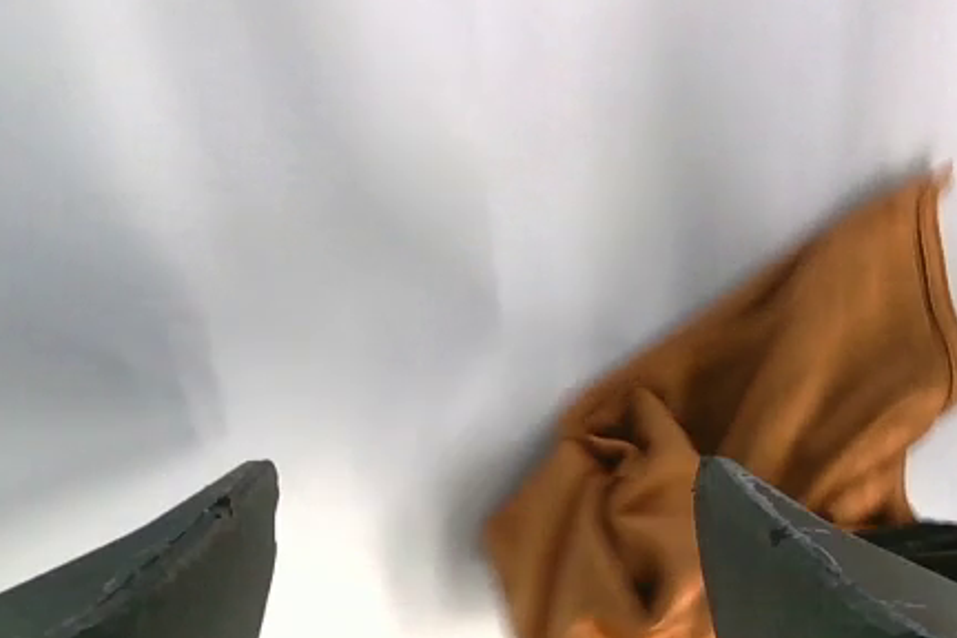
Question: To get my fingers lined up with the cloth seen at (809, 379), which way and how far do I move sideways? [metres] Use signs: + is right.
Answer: 0.089

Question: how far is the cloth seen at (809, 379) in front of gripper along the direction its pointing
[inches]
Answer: 2.4

